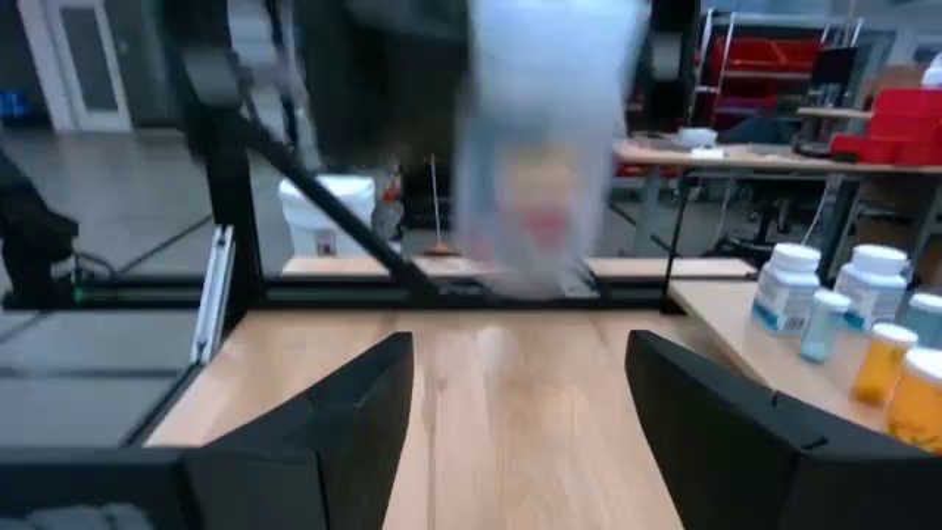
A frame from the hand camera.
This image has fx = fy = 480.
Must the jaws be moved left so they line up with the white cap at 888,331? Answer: nope
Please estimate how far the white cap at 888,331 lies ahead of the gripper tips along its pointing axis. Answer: That'd be 0.223 m.
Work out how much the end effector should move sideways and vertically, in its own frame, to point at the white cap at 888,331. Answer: You'd move 0.304 m right and 0.116 m down.
